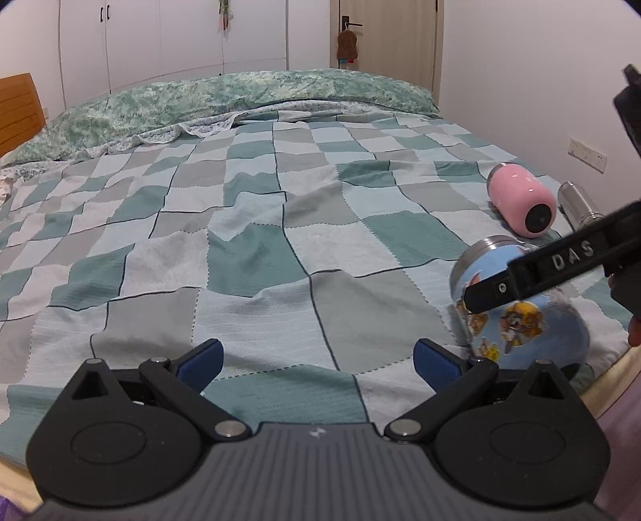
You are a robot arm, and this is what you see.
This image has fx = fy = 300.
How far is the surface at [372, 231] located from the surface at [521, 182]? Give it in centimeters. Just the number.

23.1

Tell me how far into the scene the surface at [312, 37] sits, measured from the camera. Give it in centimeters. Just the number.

164.2

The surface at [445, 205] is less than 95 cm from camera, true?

Yes

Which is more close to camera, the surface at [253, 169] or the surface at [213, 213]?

surface at [213, 213]

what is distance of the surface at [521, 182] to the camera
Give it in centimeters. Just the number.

33.6

